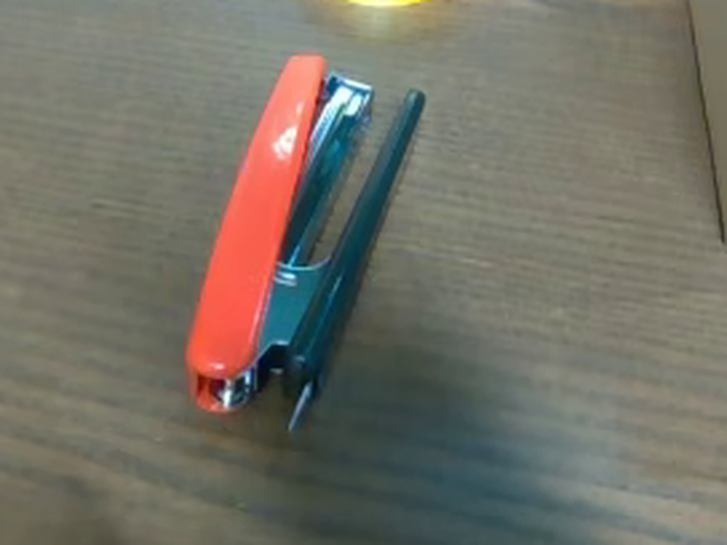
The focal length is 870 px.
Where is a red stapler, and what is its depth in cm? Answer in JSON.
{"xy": [276, 308], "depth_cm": 19.6}
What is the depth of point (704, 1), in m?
0.264
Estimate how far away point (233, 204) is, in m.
0.208
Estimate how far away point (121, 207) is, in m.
0.234
